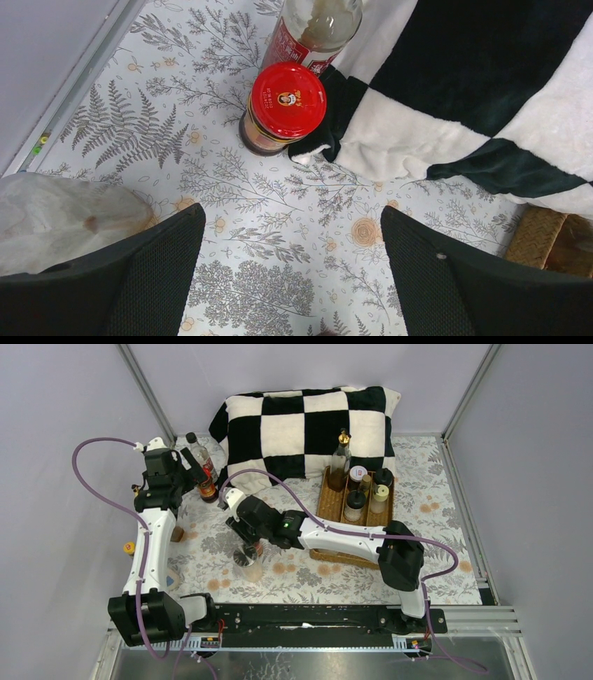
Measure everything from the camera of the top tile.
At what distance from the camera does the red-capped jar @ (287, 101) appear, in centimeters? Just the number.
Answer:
25.3
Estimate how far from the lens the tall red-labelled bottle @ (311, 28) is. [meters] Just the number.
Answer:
0.231
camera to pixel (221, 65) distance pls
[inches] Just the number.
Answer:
14.8
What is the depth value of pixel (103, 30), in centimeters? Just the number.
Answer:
34.7
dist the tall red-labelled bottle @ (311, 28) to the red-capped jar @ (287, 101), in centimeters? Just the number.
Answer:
5.9
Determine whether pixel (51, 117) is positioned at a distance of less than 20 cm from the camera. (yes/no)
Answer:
No.
